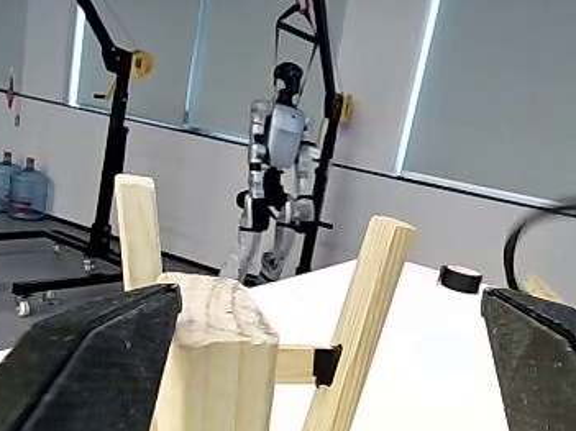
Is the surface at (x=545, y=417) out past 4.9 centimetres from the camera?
yes
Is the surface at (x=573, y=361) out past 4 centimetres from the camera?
yes
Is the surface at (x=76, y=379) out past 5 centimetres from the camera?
yes
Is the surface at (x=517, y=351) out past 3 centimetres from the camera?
yes
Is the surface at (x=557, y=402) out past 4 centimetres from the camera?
yes
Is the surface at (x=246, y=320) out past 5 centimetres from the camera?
yes
